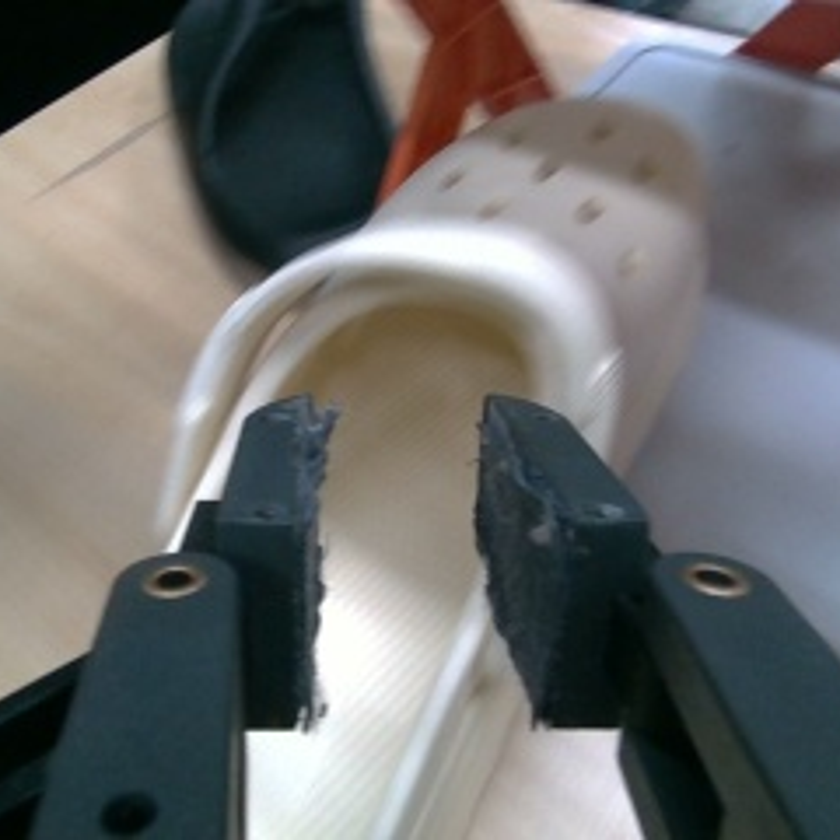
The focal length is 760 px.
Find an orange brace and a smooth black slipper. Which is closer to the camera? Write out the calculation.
Orange brace: pixel (481, 68), depth ≈ 27.4 cm
Smooth black slipper: pixel (281, 106), depth ≈ 35.4 cm
Comparison: 27.4 < 35.4
Answer: orange brace
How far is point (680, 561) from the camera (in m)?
0.073
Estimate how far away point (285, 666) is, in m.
0.077
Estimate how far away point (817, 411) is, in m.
0.234
